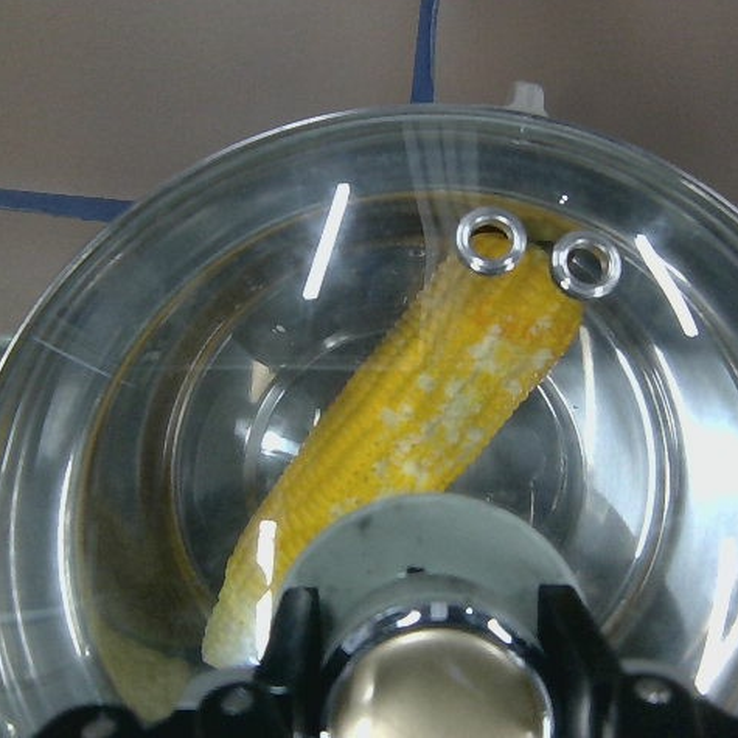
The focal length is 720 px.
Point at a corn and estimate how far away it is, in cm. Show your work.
Pixel: (417, 428)
Opposite edges: (215, 662), (546, 254)
Apparent size = sqrt((546 - 215)^2 + (662 - 254)^2) = 525 px
True size ≈ 17.2 cm
Distance = focal length * true size / apparent size = 720 * 17.2 / 525 = 23.6 cm
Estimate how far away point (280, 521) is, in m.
0.24
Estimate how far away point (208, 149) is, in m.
0.32
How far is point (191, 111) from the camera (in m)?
0.31
